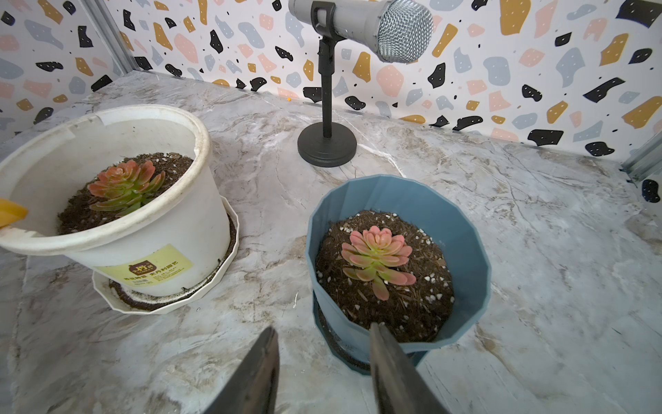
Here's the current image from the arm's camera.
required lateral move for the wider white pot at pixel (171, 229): left
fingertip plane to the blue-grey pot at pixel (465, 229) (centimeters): 10.3
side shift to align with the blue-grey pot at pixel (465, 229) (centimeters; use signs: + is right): +11.5
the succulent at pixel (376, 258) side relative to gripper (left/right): right
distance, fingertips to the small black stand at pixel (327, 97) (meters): 0.340
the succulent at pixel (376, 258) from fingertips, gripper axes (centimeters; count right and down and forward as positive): +4.2, +3.8, +9.7
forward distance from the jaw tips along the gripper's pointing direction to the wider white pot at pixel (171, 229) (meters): 0.108
